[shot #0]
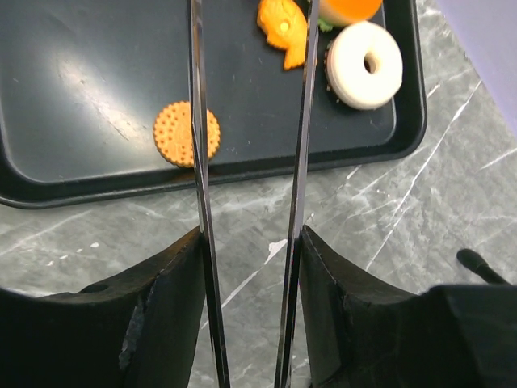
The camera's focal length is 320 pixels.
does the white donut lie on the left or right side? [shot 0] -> right
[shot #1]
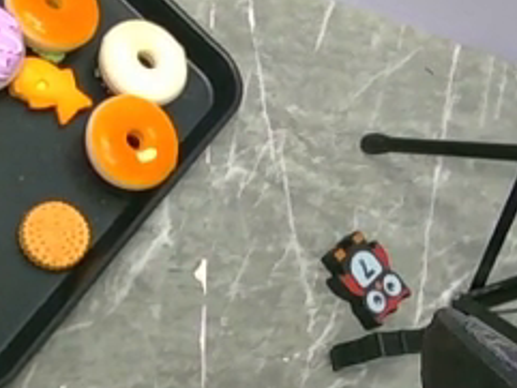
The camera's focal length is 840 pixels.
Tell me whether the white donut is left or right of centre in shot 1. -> left
